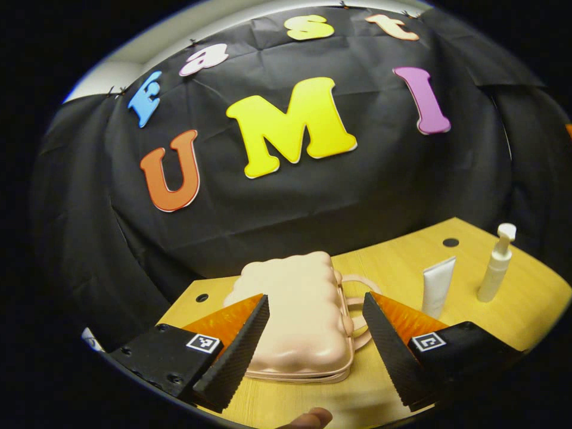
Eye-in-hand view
In this image, the depth of the white tube near 438,286 is roughly 0.177 m.
In this image, the depth of pixel 372,133 is roughly 0.464 m.
Pixel 207,174 is at a depth of 0.588 m.
